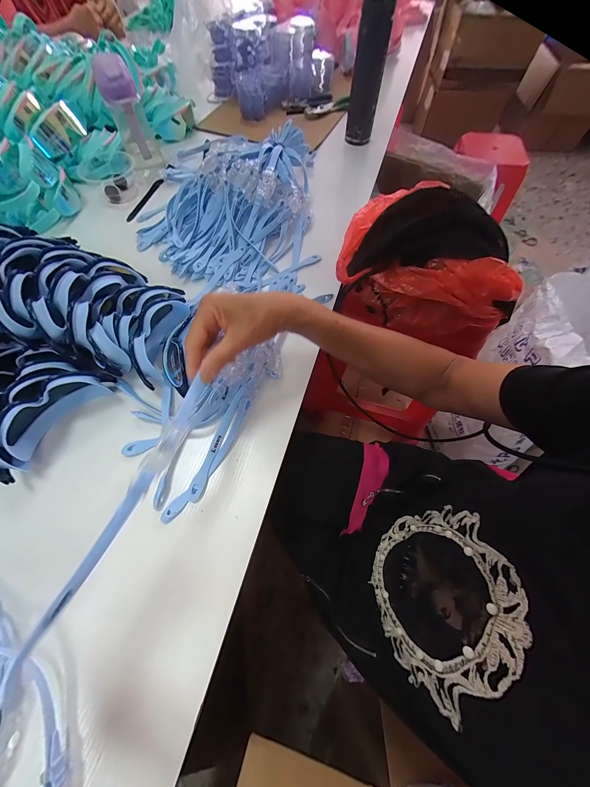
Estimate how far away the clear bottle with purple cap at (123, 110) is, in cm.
56.0
